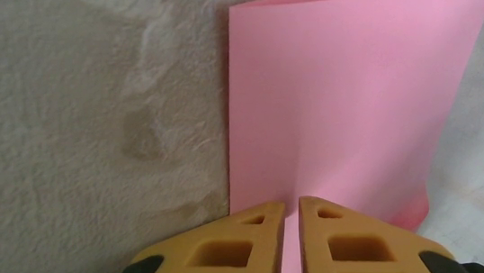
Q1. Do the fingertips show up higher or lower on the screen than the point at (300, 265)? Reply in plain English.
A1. In the camera image, the fingertips appear higher than the point at (300, 265).

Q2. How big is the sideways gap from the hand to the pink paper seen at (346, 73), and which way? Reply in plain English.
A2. For the pink paper: 1.5 cm right.

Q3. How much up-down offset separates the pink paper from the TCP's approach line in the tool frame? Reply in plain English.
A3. You need 3.6 cm up.

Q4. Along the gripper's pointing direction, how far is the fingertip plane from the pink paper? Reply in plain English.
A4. 1.0 cm forward.

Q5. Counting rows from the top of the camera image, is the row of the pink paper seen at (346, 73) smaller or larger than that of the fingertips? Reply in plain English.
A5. The row number is smaller for the pink paper seen at (346, 73).

